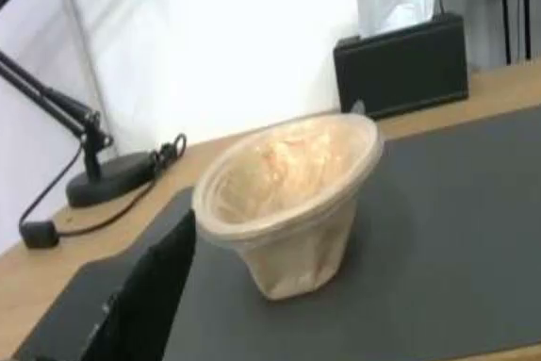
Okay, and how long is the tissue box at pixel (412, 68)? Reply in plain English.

Around 0.189 m, longest side.

